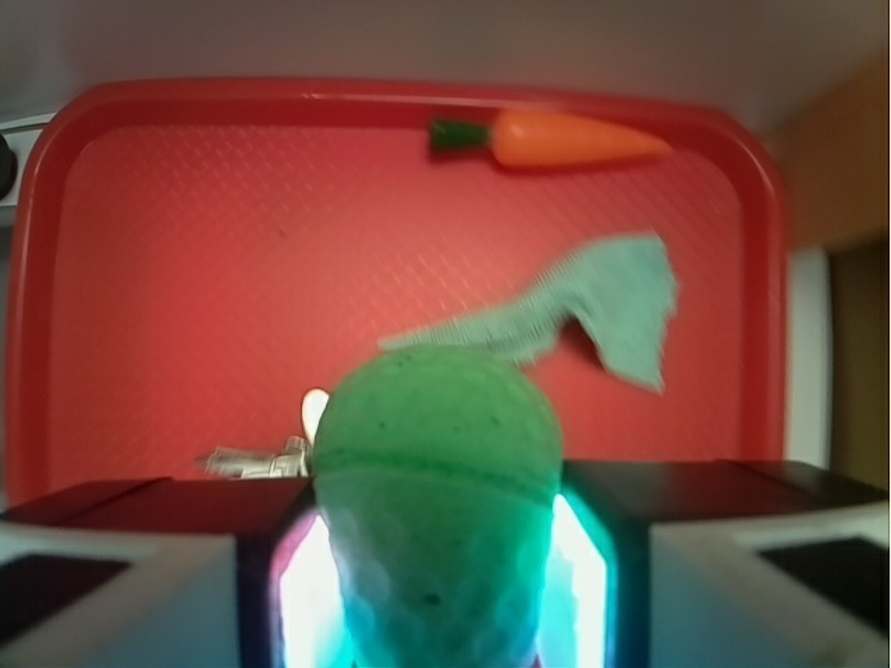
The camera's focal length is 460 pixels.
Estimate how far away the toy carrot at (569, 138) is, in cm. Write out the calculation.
Actual size ≈ 12.7 cm
Edge pixels: (430, 138), (659, 138)
Apparent size = 659 − 430 = 229 px
Depth = focal length × actual size ÷ apparent size = 460 × 12.7 ÷ 229 = 25.5 cm
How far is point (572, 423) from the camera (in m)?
0.25
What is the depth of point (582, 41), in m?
0.21
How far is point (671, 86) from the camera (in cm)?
23.2
